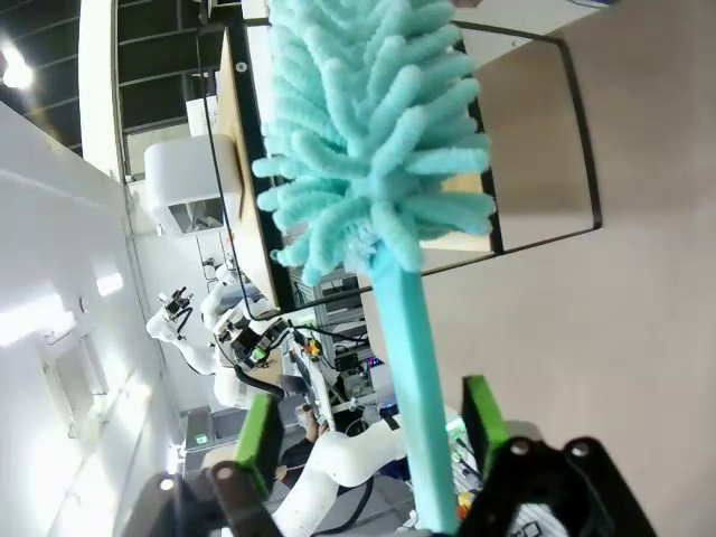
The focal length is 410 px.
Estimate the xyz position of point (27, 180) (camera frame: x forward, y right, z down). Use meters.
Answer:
(2.306, -2.583, -0.743)

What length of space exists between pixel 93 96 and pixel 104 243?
8.466 ft

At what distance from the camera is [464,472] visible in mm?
1067

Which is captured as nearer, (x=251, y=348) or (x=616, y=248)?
(x=616, y=248)

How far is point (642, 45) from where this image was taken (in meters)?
0.260

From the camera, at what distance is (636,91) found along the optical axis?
287mm

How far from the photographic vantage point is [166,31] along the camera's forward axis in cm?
500.0

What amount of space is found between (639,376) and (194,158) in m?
0.478

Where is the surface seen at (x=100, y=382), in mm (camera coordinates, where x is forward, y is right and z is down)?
(2954, -2284, 932)

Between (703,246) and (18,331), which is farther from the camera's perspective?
(18,331)

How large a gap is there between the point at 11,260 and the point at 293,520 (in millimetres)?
2529

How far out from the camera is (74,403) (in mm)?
2411

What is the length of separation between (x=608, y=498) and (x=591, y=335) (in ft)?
1.298

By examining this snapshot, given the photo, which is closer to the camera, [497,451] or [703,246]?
[497,451]

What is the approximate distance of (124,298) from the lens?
4.729 m

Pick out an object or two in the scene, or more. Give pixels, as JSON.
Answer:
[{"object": "handle", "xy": [405, 336]}]

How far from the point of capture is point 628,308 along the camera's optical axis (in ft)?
1.193

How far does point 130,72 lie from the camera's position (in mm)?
5019
